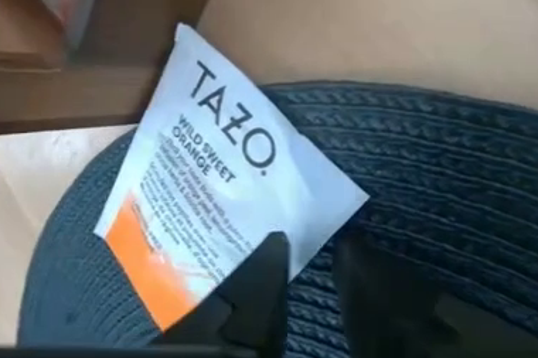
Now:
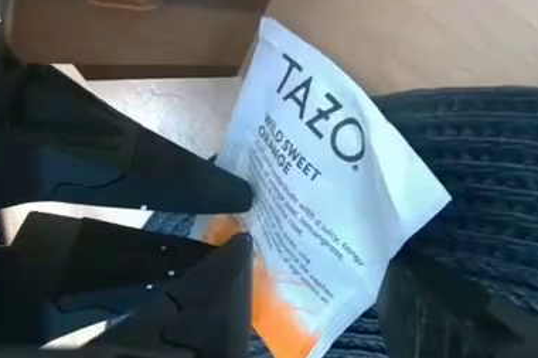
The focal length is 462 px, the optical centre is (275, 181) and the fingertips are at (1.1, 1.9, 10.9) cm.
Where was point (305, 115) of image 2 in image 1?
[220, 121]
